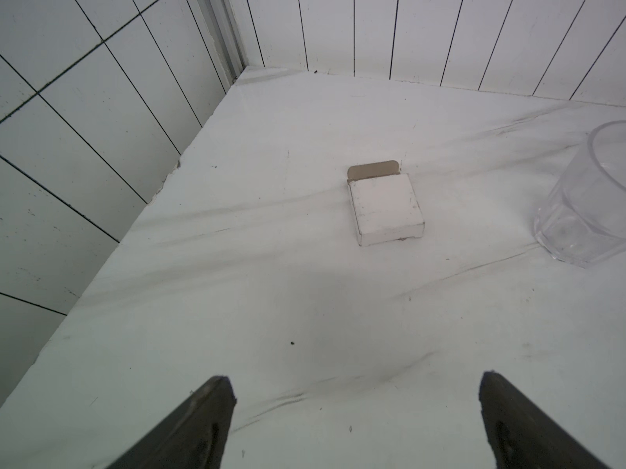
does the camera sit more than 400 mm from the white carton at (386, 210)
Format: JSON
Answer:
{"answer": false}
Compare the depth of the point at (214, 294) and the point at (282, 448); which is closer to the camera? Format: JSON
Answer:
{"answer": "point at (282, 448)"}
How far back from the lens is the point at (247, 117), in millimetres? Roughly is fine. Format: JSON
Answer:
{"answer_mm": 352}
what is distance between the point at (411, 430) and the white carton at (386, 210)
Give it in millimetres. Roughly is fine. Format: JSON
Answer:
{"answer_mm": 157}
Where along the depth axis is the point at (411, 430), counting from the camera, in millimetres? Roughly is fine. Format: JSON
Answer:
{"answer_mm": 167}
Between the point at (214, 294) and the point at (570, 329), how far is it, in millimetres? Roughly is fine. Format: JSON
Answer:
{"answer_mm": 286}
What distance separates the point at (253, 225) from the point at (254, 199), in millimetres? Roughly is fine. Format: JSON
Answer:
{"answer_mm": 30}
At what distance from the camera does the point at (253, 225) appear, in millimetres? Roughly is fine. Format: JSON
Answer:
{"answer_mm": 264}
